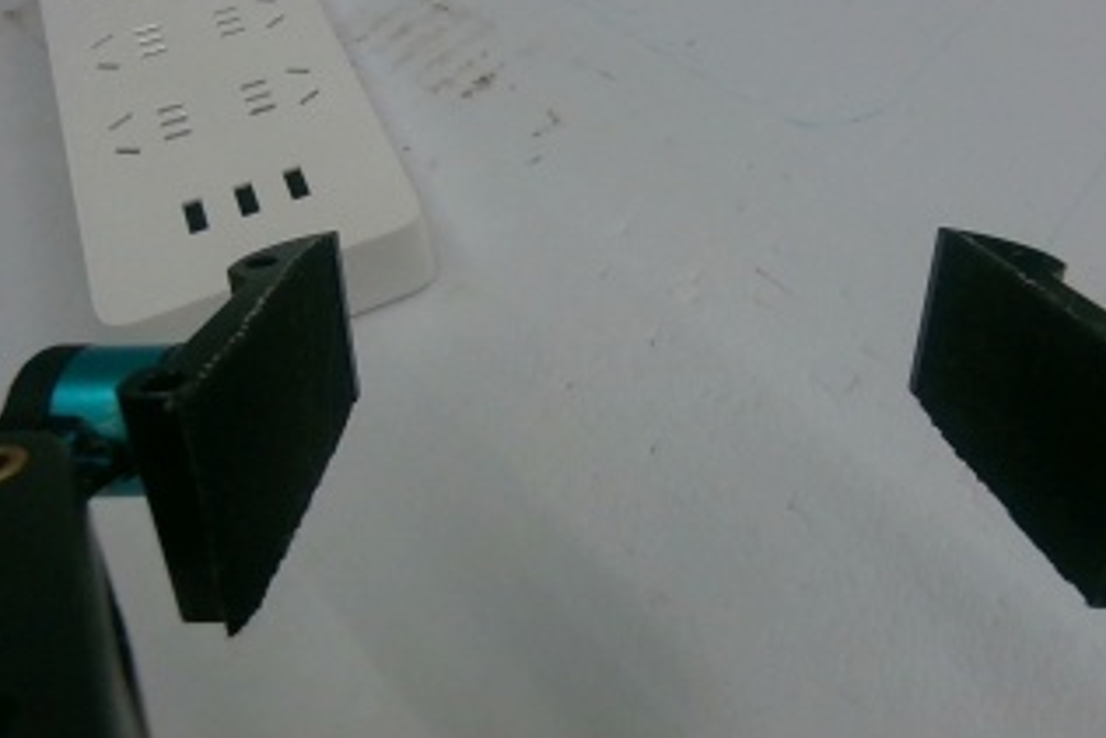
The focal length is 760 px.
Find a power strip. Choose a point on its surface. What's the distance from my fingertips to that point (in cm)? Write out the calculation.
Where the fingertips would meet: at (633, 361), depth: about 11.2 cm
Power strip: at (225, 141), depth: about 22.2 cm
Forward = object depth - fingertip depth = 22.2 - 11.2 = 11.0 cm
Right of the fingertips: about -11.0 cm
Down from the fingertips: about -5.8 cm
Total distance = sqrt(forward^2 + right^2 + down^2) = sqrt(11.0^2 + (-11.0)^2 + (-5.8)^2) = 16.6 cm
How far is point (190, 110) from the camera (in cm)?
22.9
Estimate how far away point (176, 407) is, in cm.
7.0
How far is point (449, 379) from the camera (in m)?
0.213
